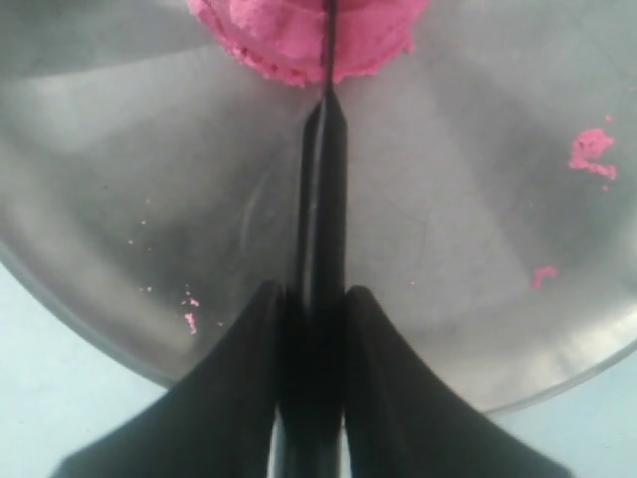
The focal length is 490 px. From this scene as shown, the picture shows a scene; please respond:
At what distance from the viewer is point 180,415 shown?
68 mm

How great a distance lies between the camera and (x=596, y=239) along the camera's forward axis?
149mm

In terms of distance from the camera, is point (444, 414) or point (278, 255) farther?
point (278, 255)

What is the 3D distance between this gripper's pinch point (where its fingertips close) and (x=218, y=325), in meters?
0.033

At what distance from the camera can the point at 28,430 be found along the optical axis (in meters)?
0.153

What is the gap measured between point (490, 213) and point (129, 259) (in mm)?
105

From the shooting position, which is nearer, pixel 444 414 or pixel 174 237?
pixel 444 414

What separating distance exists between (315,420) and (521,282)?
79mm

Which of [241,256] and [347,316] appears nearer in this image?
[347,316]

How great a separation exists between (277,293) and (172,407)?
0.044 m

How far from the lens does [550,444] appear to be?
16.5 centimetres

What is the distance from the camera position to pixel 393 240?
0.146m

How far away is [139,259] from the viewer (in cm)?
13.6

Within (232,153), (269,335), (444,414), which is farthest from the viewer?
(232,153)

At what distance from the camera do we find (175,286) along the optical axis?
13.8 cm

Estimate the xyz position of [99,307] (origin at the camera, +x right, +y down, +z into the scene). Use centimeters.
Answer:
(-5.9, 2.5, 13.5)

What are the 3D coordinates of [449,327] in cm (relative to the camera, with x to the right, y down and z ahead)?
(4.0, 3.4, 14.9)

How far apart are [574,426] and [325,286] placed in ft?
0.370

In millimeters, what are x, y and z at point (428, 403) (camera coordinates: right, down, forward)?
(17, 28, 73)

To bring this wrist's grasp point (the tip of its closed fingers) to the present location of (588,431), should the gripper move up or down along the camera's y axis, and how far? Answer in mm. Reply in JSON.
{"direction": "down", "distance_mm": 40}

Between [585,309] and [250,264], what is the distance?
0.334ft

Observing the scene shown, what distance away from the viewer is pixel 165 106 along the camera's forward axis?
0.134 m

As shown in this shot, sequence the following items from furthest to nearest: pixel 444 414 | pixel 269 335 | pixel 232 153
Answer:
pixel 232 153 > pixel 269 335 > pixel 444 414

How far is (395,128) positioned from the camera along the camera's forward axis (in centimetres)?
14.2

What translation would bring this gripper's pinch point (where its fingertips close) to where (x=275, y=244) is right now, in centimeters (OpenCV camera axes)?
(-1.1, -2.4, 1.8)

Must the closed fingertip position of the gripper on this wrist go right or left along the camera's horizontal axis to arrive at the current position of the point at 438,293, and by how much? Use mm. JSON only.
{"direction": "right", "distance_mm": 37}

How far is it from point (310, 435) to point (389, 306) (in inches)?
2.23
